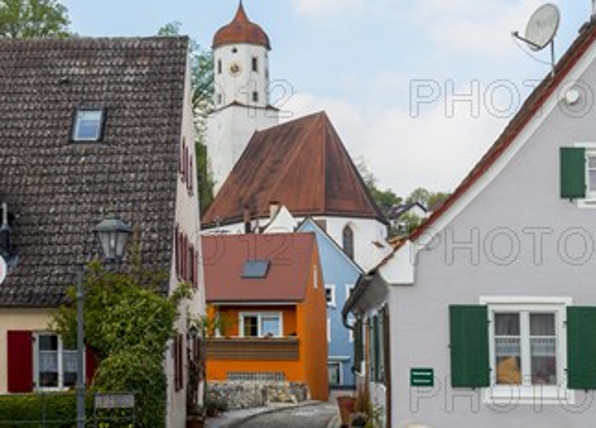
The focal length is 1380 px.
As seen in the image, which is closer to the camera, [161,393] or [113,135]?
[161,393]

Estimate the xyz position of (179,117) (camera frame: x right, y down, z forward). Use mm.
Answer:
(-2419, -1985, 28116)

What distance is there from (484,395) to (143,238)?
8534 mm

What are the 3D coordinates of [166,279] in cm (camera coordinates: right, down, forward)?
(-241, 121, 2534)

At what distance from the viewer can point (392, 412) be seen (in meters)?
20.4

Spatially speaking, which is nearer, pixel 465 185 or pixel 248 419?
pixel 465 185

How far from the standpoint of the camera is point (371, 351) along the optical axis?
86.4 ft

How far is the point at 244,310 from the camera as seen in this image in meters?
50.9

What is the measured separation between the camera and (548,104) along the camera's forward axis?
20119 millimetres

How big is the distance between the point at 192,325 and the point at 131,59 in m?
6.48

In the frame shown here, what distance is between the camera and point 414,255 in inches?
794

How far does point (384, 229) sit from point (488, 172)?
57.8 metres

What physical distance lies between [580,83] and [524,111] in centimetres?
217

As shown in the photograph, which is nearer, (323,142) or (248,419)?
(248,419)

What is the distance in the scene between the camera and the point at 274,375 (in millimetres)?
48666

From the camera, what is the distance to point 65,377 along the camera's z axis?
84.7ft

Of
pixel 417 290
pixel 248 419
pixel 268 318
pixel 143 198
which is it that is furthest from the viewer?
pixel 268 318

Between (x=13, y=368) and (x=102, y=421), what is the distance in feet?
12.3

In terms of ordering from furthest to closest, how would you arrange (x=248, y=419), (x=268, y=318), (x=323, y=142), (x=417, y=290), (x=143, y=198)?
1. (x=323, y=142)
2. (x=268, y=318)
3. (x=248, y=419)
4. (x=143, y=198)
5. (x=417, y=290)

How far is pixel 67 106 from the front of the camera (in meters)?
29.0

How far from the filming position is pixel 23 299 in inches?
1000

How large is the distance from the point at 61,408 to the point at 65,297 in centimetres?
322

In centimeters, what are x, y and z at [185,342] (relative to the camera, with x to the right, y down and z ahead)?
(-255, 291, 3123)
